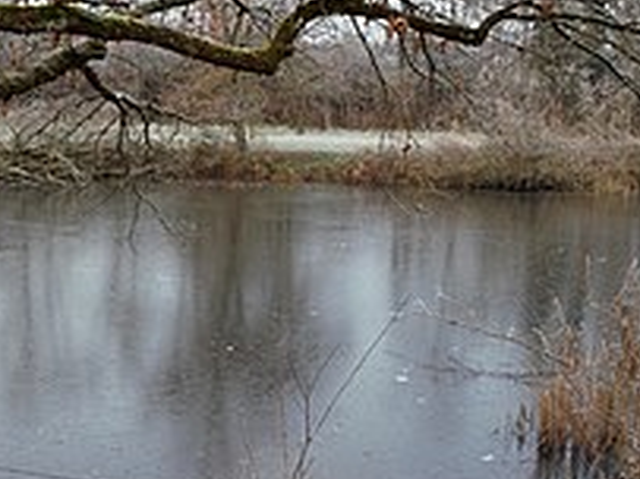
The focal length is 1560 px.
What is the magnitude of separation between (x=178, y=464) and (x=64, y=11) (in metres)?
4.39

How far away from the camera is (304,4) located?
4318 mm

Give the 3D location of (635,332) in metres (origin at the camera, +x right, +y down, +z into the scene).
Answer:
(1.64, 0.49, 8.23)

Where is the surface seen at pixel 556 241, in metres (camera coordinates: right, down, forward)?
(2.55, 0.02, 16.98)

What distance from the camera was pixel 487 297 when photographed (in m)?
13.1

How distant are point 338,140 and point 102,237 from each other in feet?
26.4

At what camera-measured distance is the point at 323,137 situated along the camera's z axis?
23.3 meters

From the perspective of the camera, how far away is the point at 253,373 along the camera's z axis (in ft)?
33.8

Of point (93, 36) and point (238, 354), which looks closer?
point (93, 36)

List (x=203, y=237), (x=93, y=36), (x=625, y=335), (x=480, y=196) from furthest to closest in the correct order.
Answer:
(x=480, y=196)
(x=203, y=237)
(x=625, y=335)
(x=93, y=36)

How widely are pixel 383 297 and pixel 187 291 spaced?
169cm

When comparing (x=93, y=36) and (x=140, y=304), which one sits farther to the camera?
(x=140, y=304)

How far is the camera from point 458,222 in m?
18.8

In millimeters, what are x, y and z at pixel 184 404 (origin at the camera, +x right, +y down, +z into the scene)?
(-830, 1010, 9480)

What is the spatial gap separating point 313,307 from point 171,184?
10.4m

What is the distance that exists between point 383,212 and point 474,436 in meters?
11.2

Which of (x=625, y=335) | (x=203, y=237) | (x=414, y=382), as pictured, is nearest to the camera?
(x=625, y=335)

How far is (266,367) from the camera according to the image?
10.5m

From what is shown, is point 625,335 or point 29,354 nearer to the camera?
point 625,335

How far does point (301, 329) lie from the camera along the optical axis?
11930 mm

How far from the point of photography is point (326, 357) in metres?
10.8

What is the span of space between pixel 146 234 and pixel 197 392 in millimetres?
7475

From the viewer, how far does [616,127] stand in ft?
72.6
